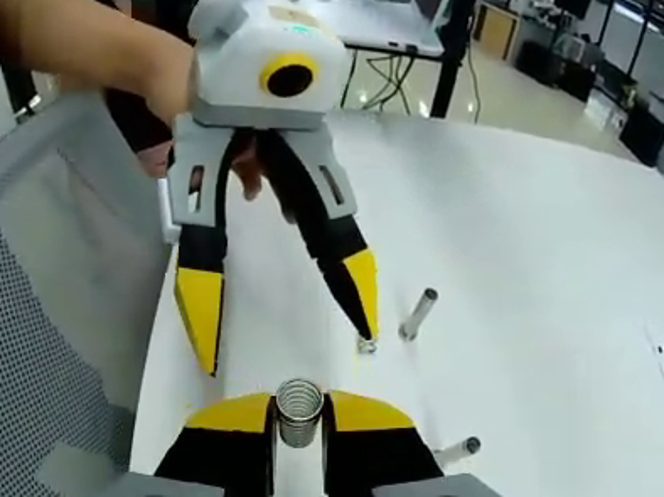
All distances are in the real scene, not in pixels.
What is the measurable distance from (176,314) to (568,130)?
389.0cm

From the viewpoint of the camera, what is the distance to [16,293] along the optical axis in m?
0.17

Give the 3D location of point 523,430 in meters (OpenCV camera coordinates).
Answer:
(0.165, 0.151, 0.241)

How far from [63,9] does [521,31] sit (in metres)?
5.40

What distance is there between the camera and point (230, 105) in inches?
6.24

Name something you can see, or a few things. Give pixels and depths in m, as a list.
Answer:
- held spring (299, 413): 0.112 m

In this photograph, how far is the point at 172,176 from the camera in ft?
0.52

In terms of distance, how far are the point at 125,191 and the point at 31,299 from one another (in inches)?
5.54

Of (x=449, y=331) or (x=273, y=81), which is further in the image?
(x=449, y=331)

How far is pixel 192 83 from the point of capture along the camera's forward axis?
16.4 cm

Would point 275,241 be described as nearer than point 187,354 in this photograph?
No

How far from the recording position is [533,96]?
341.6cm

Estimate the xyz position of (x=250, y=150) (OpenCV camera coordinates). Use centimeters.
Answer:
(-5.0, -6.1, 21.4)

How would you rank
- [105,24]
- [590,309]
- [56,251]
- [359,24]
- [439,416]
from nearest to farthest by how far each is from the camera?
[105,24] → [56,251] → [439,416] → [590,309] → [359,24]

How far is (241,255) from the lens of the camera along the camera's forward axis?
0.33 m

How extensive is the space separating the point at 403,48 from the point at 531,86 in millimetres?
4529

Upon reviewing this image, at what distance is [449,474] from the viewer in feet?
0.70

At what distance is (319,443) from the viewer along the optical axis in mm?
223
